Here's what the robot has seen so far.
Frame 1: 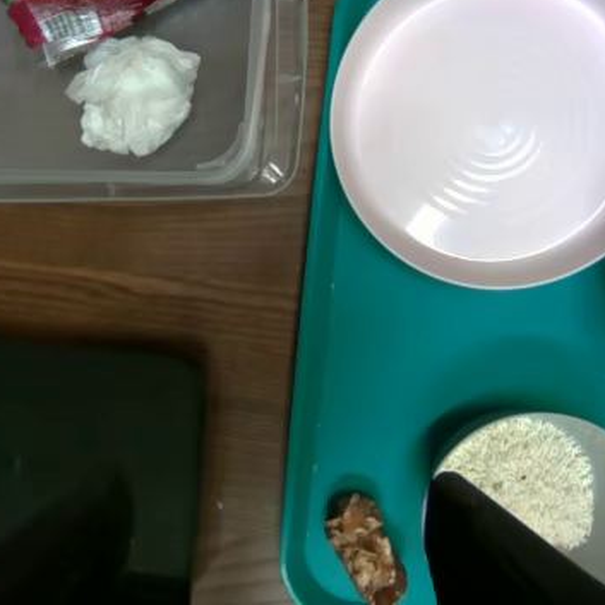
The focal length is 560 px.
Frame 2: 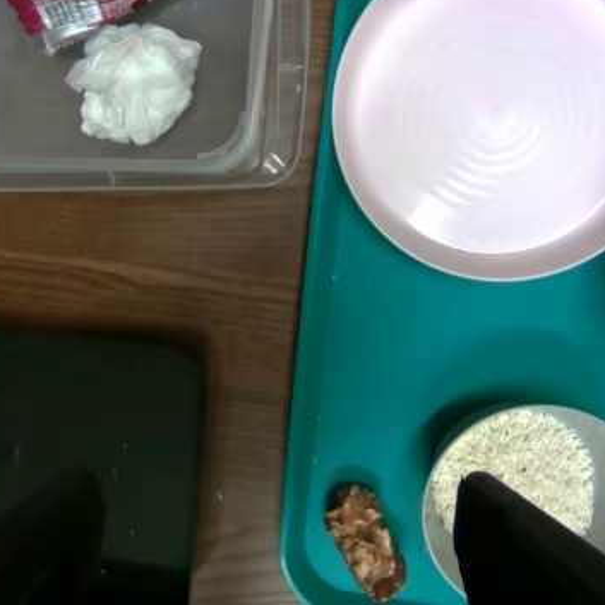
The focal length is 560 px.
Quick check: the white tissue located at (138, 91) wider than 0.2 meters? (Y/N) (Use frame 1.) N
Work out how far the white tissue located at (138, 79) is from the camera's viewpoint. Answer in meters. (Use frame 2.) 0.300
